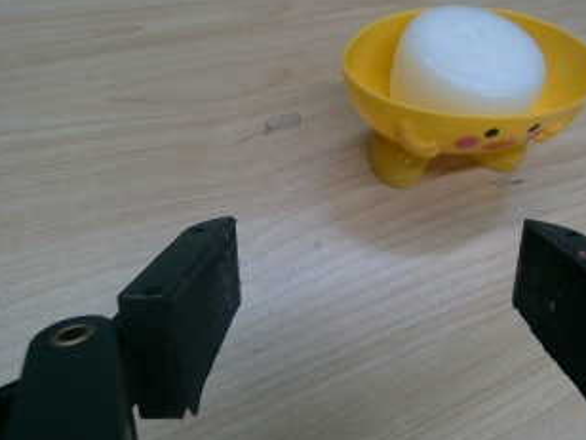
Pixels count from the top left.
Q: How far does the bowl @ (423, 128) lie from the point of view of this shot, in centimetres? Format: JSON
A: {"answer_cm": 16.3}
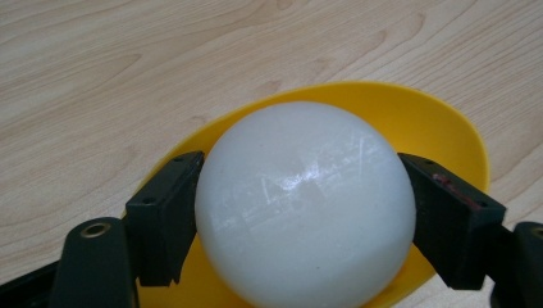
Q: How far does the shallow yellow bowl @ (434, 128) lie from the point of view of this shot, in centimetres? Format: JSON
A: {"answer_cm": 10.6}
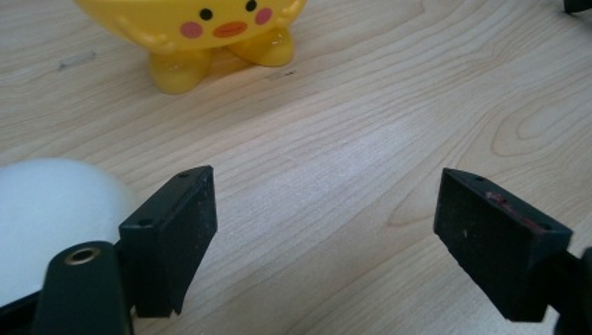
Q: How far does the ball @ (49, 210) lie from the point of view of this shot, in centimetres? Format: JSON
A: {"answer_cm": 9.2}
